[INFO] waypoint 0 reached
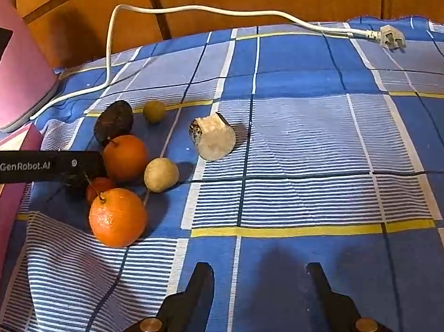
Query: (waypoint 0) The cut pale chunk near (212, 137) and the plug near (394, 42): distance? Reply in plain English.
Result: That's roughly 28.5 centimeters.
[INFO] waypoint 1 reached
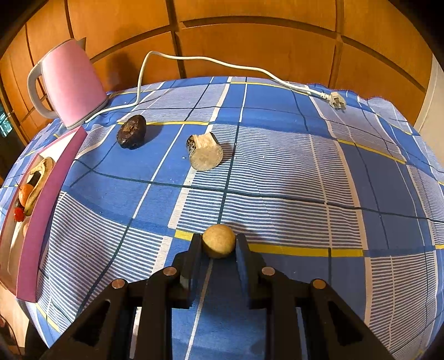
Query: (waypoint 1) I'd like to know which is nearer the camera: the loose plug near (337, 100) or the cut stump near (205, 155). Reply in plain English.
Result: I'd say the cut stump.
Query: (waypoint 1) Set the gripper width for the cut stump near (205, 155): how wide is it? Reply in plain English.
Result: 3.1 centimeters, roughly.
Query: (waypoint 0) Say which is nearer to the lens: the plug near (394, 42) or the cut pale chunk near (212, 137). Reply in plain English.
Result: It's the cut pale chunk.
